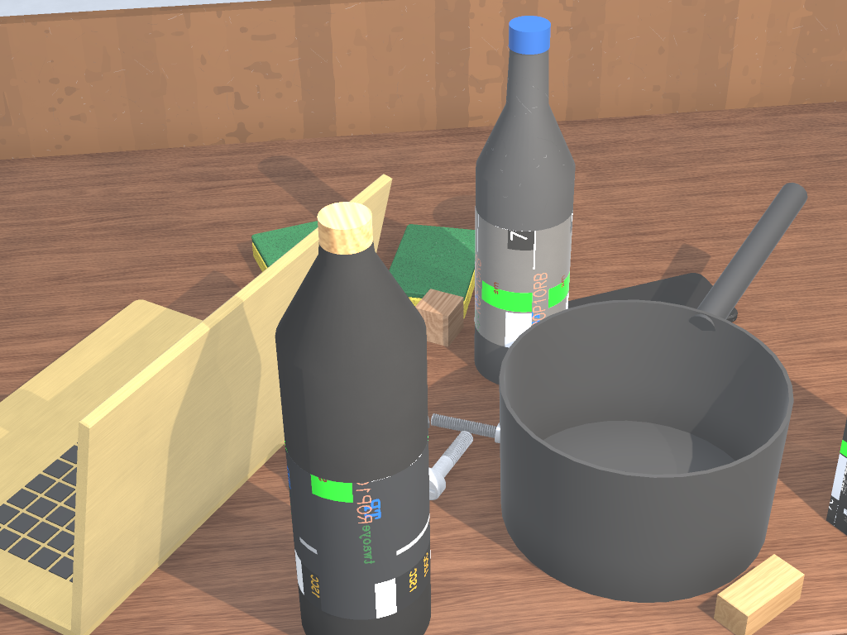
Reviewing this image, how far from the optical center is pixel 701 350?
104.7 cm

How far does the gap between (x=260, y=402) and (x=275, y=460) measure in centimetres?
8.8

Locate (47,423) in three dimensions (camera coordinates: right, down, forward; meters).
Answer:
(-0.295, 0.083, 1.100)

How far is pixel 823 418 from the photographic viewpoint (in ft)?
3.639

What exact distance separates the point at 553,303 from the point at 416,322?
1.061 ft

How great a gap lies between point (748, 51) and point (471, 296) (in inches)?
19.21

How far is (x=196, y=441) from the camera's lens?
36.84 inches

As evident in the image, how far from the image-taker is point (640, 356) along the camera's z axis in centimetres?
107.0

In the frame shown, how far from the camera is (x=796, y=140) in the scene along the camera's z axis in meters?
1.492

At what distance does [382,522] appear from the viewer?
844mm

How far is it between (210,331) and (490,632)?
0.274 m

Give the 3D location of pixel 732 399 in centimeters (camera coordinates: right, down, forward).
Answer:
(23.0, 6.1, 104.5)

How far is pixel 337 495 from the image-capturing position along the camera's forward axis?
830mm

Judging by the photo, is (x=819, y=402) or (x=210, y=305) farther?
(x=210, y=305)

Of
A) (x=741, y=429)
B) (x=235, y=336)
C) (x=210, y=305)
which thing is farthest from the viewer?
(x=210, y=305)

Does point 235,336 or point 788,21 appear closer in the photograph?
point 235,336

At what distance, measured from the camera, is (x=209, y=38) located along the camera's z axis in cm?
143.5

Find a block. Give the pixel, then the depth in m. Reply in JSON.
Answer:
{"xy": [758, 596], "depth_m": 0.921}
